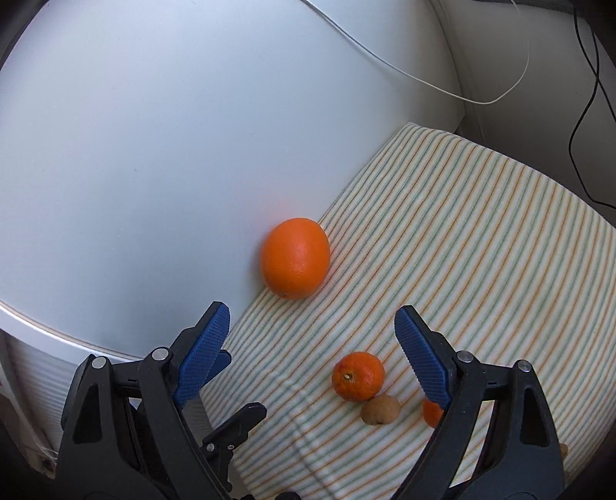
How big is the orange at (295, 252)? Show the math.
Real size ≈ 7.0 cm
Edges: (295, 218), (295, 299)
Size in pixels = 299 − 218 = 81 px
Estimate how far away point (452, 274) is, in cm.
15.2
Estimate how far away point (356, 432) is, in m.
0.137
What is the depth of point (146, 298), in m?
0.177
